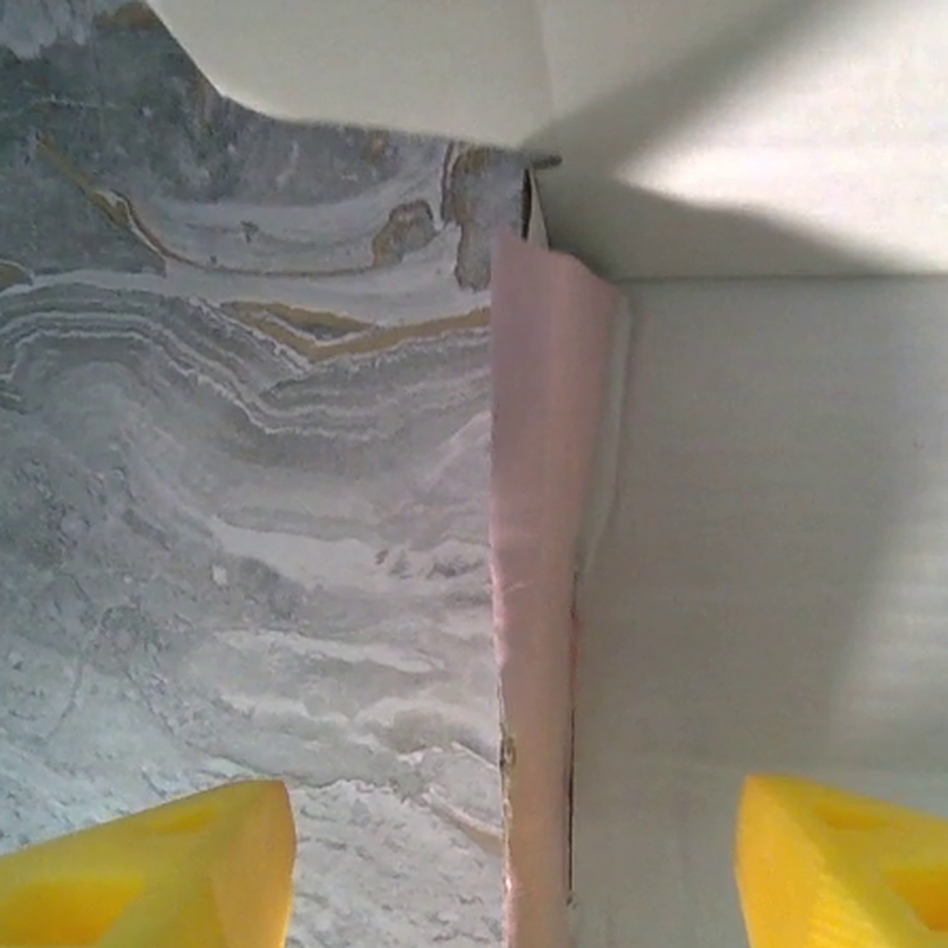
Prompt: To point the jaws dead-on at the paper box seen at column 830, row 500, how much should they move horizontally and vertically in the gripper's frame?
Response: 43 mm to the right and 24 mm up, then it's aligned.

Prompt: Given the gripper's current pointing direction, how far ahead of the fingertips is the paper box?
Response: 34 mm more.

